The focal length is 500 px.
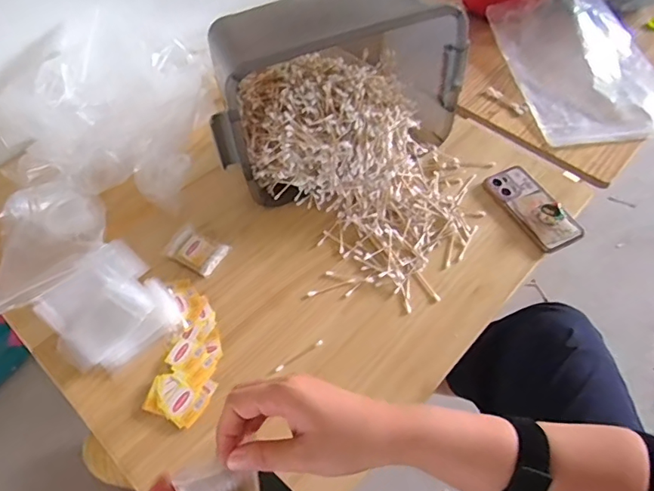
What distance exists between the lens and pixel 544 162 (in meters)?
0.92

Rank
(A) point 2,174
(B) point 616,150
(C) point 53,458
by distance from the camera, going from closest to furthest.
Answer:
(A) point 2,174 → (B) point 616,150 → (C) point 53,458

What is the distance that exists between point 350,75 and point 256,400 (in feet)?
1.80

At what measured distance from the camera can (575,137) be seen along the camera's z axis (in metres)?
0.95

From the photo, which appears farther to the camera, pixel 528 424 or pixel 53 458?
pixel 53 458

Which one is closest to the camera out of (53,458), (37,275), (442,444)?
(442,444)

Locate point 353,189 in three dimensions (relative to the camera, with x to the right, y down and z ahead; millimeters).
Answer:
(43, -88, 790)

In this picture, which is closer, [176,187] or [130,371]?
[130,371]

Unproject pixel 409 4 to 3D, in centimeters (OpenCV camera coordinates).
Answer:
(12.6, -36.9, 75.7)

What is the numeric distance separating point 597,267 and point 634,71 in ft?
2.03

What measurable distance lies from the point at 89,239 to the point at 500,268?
1.956 ft

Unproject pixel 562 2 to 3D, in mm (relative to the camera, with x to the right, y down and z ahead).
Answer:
(527, -544, 1110)

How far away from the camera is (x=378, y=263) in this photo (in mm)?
749

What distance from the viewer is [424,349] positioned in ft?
2.24

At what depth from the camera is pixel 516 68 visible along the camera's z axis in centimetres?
103.1

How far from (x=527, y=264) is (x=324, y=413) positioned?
530 millimetres

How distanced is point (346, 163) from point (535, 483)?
1.761ft

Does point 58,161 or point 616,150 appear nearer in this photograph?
point 58,161

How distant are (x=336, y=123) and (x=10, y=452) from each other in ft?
3.27

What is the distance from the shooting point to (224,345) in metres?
0.68

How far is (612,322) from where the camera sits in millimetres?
1350

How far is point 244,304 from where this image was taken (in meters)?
0.70

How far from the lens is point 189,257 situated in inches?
29.05
